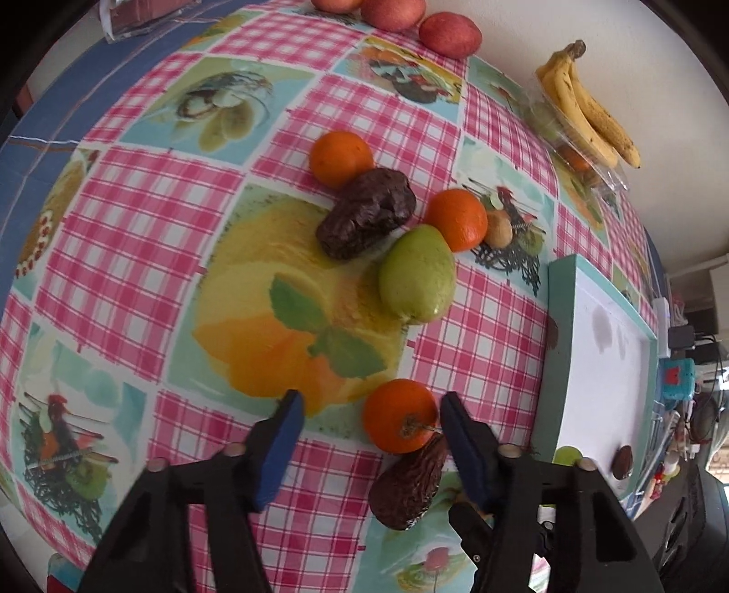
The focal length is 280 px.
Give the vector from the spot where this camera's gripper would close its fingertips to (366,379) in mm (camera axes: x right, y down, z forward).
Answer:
(-1, -5, 10)

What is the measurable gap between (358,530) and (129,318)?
168mm

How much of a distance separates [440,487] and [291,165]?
0.698ft

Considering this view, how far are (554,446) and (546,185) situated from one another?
237 millimetres

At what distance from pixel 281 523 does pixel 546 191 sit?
1.106 feet

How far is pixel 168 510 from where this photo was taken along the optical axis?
1.79 inches

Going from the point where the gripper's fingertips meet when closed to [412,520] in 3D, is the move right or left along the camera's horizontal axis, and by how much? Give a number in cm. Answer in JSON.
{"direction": "right", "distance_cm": 2.1}

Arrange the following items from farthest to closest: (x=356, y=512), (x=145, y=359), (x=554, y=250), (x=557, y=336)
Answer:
(x=554, y=250) > (x=557, y=336) > (x=356, y=512) > (x=145, y=359)

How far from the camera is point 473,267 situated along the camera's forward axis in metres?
0.173

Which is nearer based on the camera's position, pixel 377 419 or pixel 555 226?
pixel 377 419

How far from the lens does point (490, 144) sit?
0.647 ft

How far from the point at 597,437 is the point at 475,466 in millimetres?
258

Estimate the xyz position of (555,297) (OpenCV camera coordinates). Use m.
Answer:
(0.146, -0.019, 0.185)

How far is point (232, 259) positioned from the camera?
0.127 metres

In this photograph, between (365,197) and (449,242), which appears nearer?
(365,197)

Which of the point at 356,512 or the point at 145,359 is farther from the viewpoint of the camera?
the point at 356,512

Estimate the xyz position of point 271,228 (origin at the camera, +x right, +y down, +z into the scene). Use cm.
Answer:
(-5.1, -4.9, 13.5)

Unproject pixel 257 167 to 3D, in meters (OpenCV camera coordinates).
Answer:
(-0.065, -0.089, 0.136)

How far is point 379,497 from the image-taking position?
11.4 centimetres

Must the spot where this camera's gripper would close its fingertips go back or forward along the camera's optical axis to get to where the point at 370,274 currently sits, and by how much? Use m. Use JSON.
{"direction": "forward", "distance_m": 0.019}

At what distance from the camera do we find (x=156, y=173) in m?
0.115

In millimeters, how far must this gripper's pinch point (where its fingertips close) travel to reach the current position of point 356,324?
36

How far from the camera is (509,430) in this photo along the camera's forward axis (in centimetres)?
16.7

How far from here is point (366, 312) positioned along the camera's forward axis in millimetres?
146

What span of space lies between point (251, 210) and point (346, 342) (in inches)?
3.44

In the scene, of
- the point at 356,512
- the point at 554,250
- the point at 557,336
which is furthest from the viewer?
the point at 554,250

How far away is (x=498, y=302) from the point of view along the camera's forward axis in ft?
0.578
